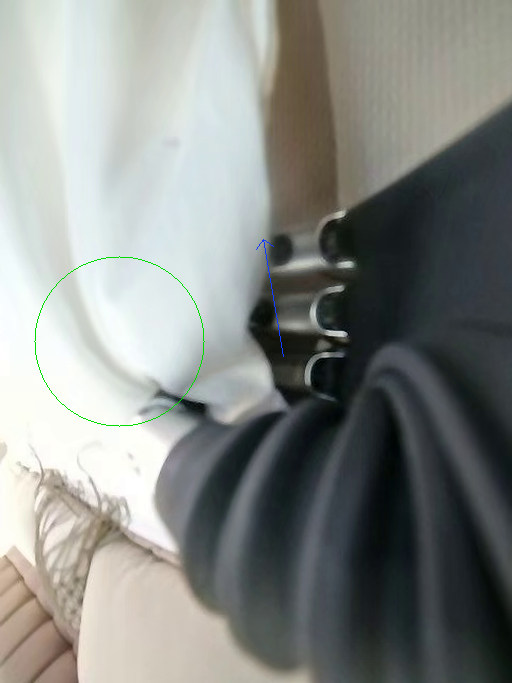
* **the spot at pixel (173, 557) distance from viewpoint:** 529 mm
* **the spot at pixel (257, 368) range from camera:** 106 mm
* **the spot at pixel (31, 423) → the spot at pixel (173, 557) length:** 441 mm
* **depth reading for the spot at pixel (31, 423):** 702 mm
